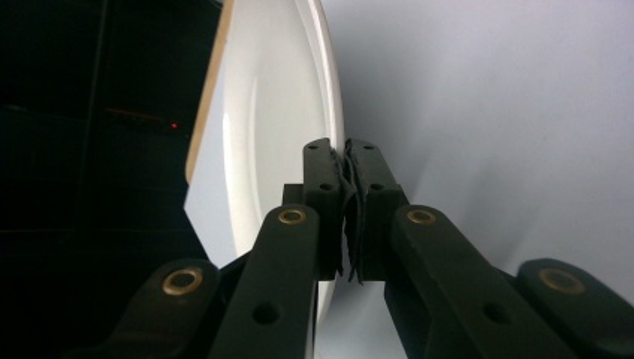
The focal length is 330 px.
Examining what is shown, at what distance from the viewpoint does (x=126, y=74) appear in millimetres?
1302

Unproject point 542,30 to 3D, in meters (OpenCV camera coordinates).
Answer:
(0.076, -0.050, 0.108)

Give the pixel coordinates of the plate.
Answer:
(275, 112)

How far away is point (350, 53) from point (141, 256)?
119.6 centimetres

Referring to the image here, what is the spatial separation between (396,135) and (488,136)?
42 mm

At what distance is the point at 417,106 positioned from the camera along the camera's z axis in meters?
0.14

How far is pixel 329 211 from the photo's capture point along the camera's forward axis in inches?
3.48

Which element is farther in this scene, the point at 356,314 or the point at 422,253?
the point at 356,314

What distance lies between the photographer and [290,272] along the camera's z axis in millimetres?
61

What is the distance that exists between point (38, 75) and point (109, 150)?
34.0 cm

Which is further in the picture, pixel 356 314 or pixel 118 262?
pixel 118 262

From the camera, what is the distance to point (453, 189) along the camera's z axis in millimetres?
128

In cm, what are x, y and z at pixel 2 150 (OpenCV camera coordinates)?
(-103.5, -9.7, 106.0)

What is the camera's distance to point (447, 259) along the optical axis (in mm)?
62

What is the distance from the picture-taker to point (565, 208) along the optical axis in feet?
0.32

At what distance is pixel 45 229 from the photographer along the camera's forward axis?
102.5 cm

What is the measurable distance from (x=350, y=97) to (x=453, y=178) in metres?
0.08

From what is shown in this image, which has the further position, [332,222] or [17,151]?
[17,151]
